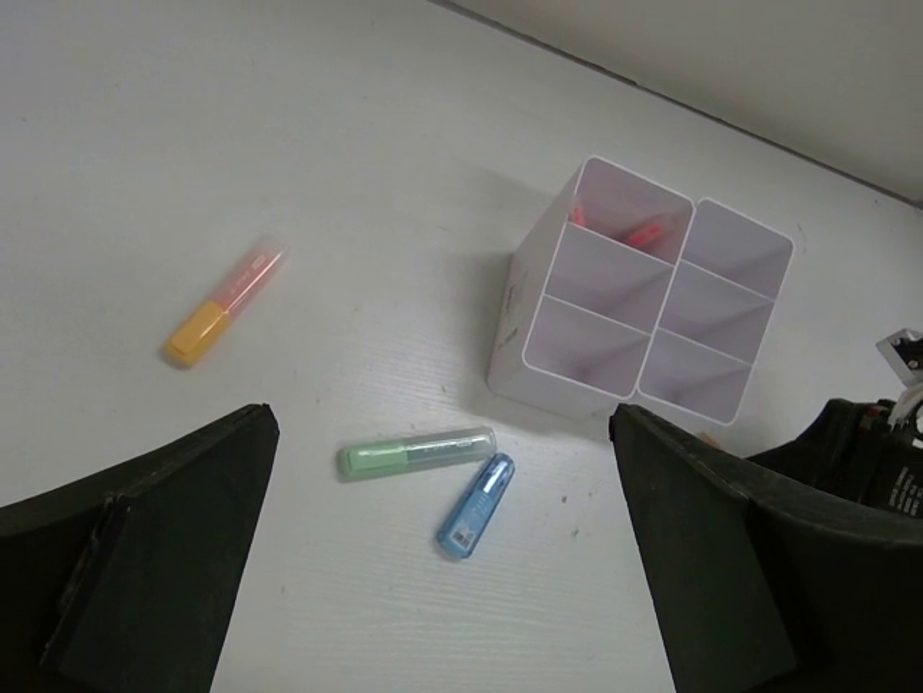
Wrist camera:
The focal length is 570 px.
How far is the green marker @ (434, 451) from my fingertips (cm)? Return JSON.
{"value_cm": 27.2}
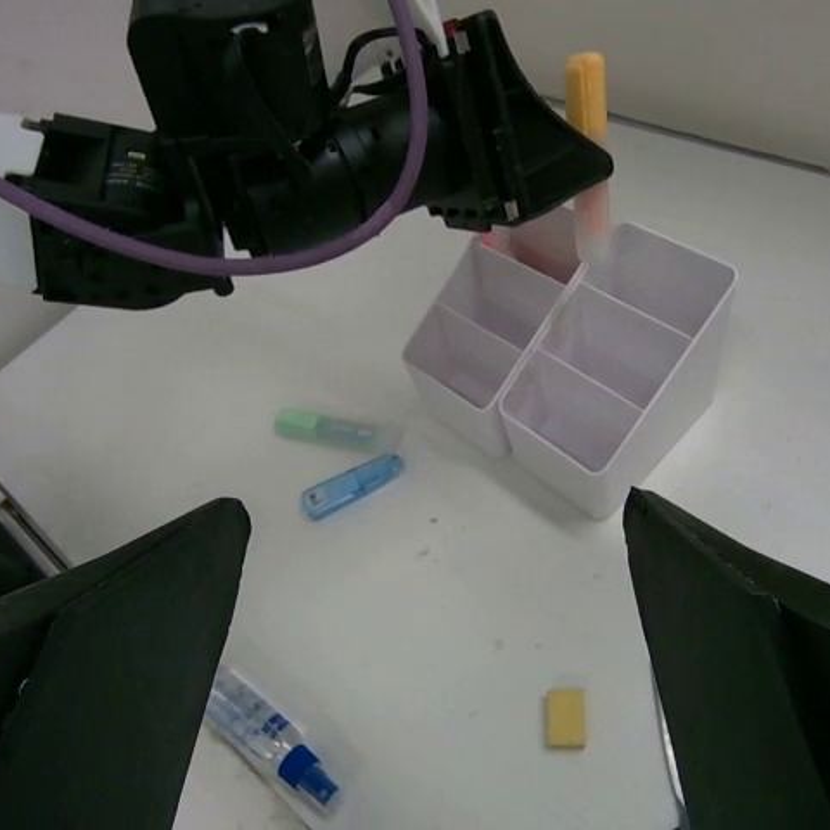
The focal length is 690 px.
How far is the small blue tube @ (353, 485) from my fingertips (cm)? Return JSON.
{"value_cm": 40.1}
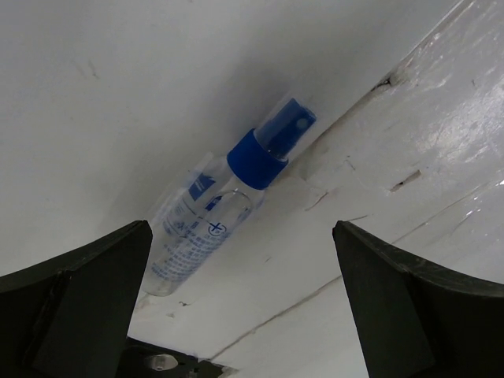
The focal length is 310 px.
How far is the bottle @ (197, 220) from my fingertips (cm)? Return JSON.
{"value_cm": 2.2}
